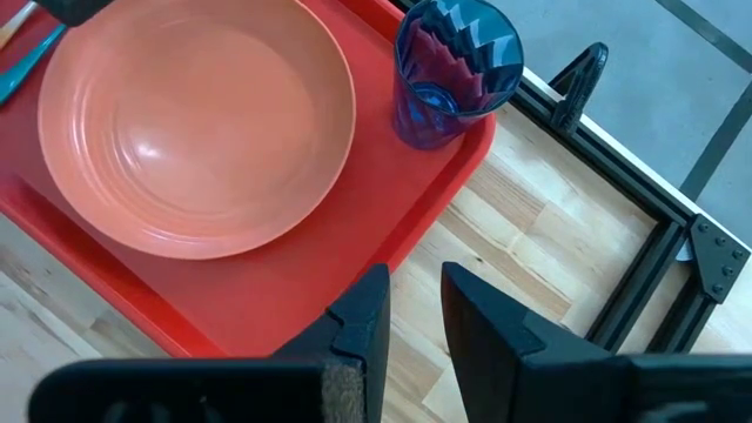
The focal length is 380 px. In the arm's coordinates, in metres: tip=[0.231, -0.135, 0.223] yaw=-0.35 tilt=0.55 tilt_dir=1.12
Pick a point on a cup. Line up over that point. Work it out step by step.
Cup: at (458, 46)
Going straight down, the gripper lands at: (378, 281)
Offset right in the image ≈ 0.055 m
Offset up in the image ≈ 0.178 m
Image right, in the arm's axes = (cos(yaw), sin(yaw)) = (cos(-0.35), sin(-0.35)) = (0.939, -0.343)
Image up, in the arm's axes = (-sin(yaw), cos(yaw)) = (0.343, 0.939)
Move = offset right × image right + offset up × image up = 0.055 × (0.939, -0.343) + 0.178 × (0.343, 0.939) = (0.113, 0.148) m
Target = tip + move = (0.231, -0.135) + (0.113, 0.148) = (0.344, 0.013) m
Distance to move = √(0.113² + 0.148²) = 0.186 m
Lined up to begin with (within 0.02 m)? 0.186 ≥ 0.02, so no
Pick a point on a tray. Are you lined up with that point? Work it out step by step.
Tray: at (220, 307)
Going straight down, the gripper lands at: (378, 281)
Offset right in the image ≈ -0.136 m
Offset up in the image ≈ -0.023 m
Image right, in the arm's axes = (cos(yaw), sin(yaw)) = (cos(-0.35), sin(-0.35)) = (0.939, -0.343)
Image up, in the arm's axes = (-sin(yaw), cos(yaw)) = (0.343, 0.939)
Move = offset right × image right + offset up × image up = -0.136 × (0.939, -0.343) + (-0.023) × (0.343, 0.939) = (-0.136, 0.025) m
Target = tip + move = (0.231, -0.135) + (-0.136, 0.025) = (0.095, -0.110) m
Distance to move = √((-0.136)² + 0.025²) = 0.138 m
Lined up (within 0.02 m)? 0.138 ≥ 0.02, so no
